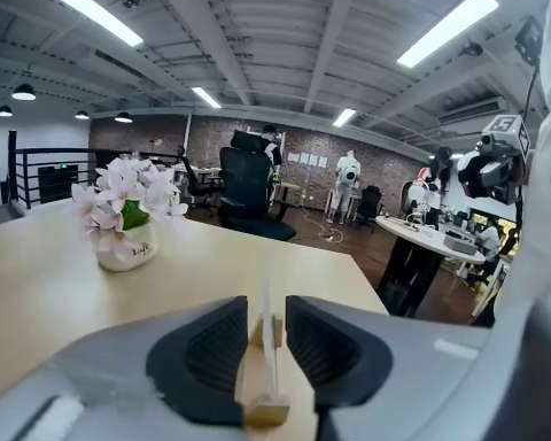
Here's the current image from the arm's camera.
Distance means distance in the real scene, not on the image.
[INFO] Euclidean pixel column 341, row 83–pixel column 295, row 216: 2.82 m
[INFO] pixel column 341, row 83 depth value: 2.52 m
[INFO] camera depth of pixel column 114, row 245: 0.19 m
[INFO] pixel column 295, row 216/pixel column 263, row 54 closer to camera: pixel column 263, row 54
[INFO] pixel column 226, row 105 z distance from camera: 3.81 m
